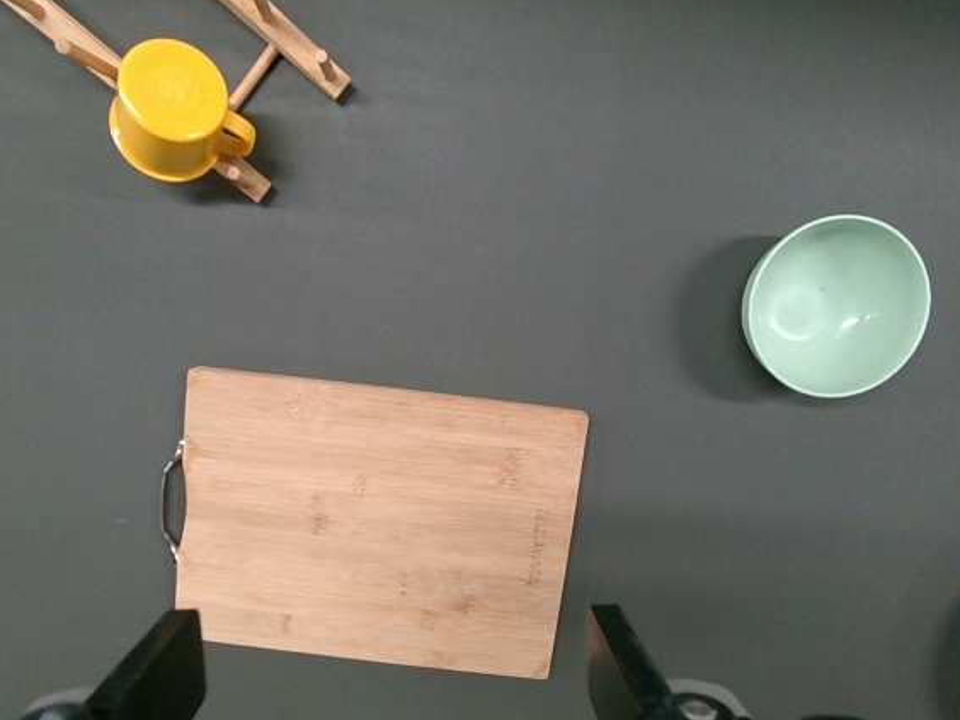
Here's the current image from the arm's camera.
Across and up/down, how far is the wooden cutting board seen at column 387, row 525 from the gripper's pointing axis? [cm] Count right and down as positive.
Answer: -3.4, 7.7
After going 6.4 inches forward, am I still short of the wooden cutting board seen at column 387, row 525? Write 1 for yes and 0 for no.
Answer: 1
